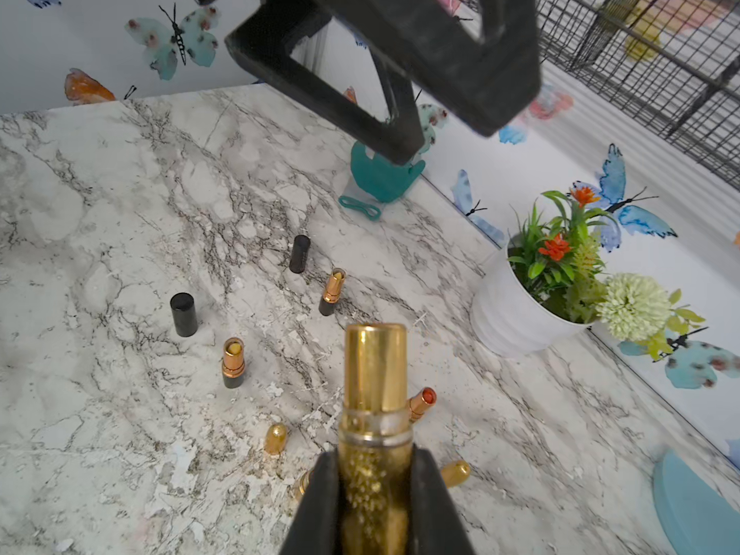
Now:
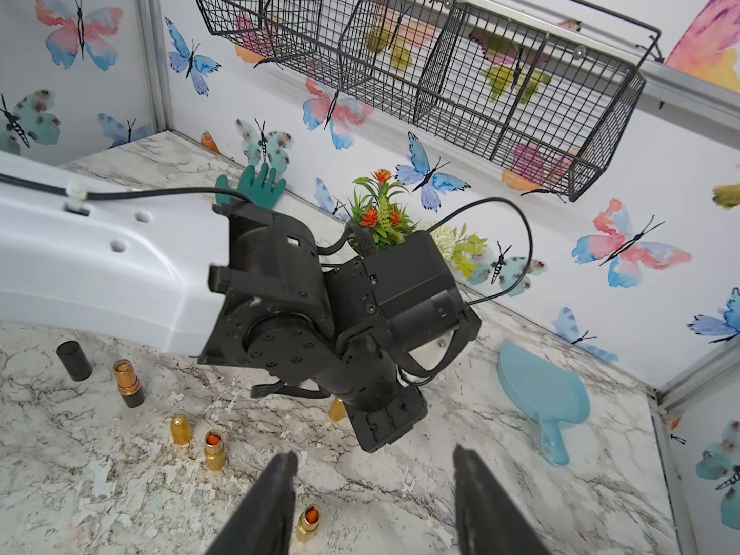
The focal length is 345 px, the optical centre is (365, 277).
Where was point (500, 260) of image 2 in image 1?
[681, 339]
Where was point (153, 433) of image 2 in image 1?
[244, 428]
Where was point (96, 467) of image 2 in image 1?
[180, 450]
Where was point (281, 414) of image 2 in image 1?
hidden
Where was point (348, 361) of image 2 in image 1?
moved
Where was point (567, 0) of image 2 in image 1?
out of view
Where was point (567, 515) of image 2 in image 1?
out of view
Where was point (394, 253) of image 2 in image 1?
moved
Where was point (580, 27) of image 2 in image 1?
out of view
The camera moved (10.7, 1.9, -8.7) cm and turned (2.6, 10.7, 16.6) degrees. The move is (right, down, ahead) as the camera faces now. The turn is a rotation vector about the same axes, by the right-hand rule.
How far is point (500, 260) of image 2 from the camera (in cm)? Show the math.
In image 1: (681, 339)
Lens distortion: small
With the camera's turn undone = (681, 339) rotated by (-2.6, -10.7, -16.6) degrees = (586, 273)
Disparity in x = 586 - 500 = 86 px
Pixels from centre = 586 - 365 = 221 px
Depth = (focal length * move right - pixels from centre * move ahead) / disparity = (345 * 10.7 - 221 * (-8.7)) / 86 = (3691.5 - (-1922.7)) / 86 = 5614.2 / 86 = 65.3 cm
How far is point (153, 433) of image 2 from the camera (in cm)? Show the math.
In image 1: (244, 428)
Lens distortion: small, but non-square pixels can throw off triangulation
Depth ~ 37.1 cm
